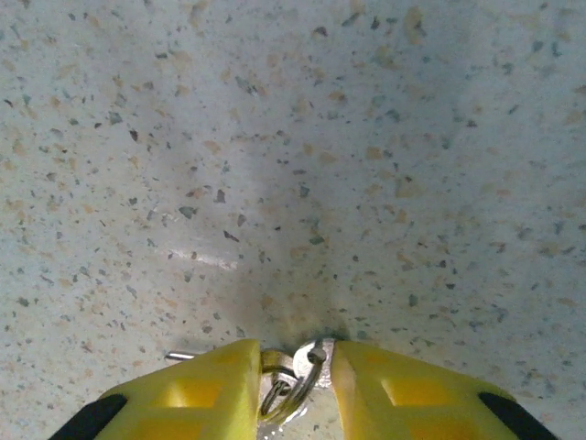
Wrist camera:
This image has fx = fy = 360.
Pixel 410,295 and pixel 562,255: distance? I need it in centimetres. 3 cm
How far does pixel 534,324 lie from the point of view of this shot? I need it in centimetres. 8 cm
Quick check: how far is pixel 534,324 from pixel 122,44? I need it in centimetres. 11 cm
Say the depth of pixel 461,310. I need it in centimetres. 8 cm
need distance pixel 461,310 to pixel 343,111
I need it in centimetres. 5 cm
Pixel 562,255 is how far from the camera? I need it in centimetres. 7 cm
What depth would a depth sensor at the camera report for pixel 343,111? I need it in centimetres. 7 cm
